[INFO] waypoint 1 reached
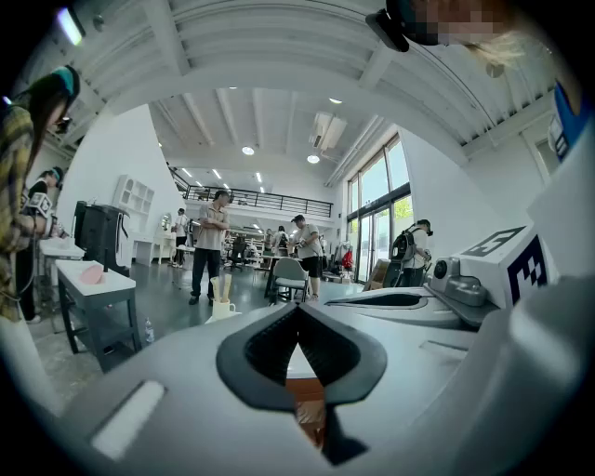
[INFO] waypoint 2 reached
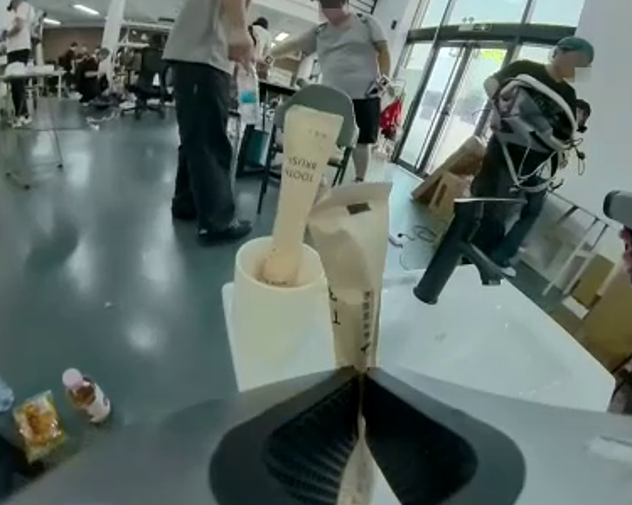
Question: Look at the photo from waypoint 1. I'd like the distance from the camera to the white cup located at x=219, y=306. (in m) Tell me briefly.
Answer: Approximately 0.59 m.

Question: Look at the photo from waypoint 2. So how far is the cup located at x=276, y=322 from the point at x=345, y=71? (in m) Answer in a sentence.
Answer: That's roughly 1.96 m.

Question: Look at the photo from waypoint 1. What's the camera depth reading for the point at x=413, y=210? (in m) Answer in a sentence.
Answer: The camera is 2.40 m from the point at x=413, y=210.

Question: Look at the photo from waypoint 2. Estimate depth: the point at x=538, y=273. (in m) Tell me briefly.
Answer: Depth: 1.93 m.

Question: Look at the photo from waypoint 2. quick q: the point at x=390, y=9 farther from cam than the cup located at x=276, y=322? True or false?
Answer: True

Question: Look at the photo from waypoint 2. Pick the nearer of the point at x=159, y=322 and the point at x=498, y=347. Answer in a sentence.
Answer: The point at x=498, y=347 sits closer.

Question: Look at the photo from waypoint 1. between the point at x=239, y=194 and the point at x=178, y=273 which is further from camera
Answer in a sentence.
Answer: It would be the point at x=239, y=194.

